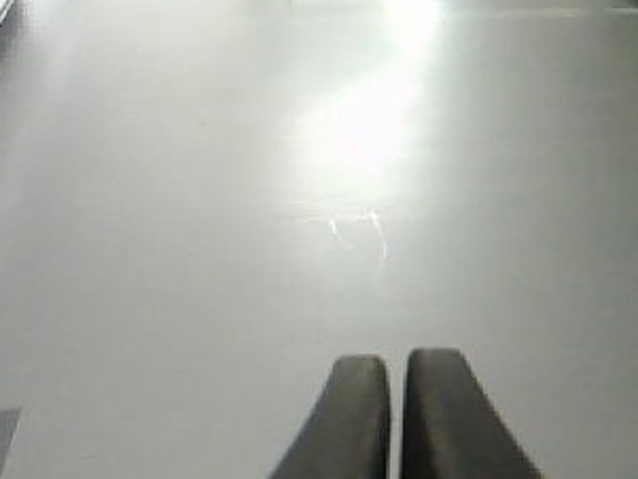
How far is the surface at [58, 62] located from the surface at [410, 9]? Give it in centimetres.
That's roughly 99.3 centimetres.
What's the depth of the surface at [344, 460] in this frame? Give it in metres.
It's roughly 0.092 metres from the lens.
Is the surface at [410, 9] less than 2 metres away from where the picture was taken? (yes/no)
no
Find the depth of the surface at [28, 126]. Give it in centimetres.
245.3 centimetres, roughly.
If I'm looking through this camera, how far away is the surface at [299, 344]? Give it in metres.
About 1.702 metres.
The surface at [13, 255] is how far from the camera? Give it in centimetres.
Approximately 197.9 centimetres.
